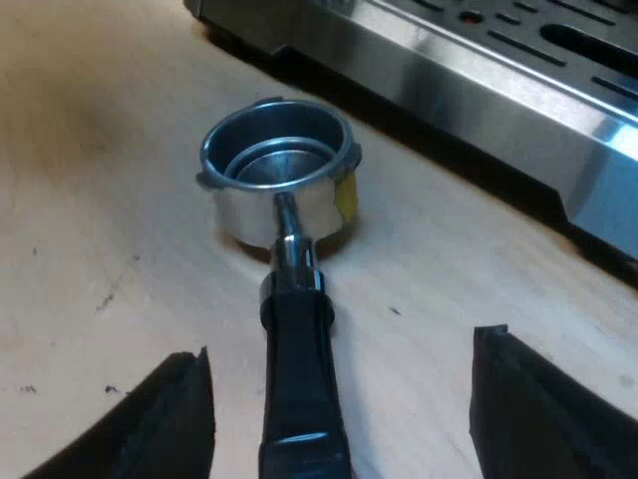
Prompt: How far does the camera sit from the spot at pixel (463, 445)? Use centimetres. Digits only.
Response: 20.0

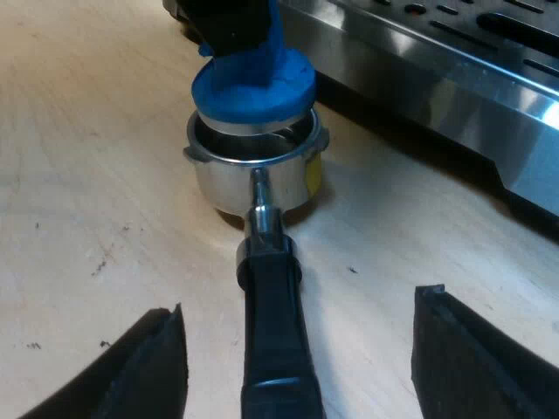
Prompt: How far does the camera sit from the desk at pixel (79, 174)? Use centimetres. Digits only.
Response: 27.1

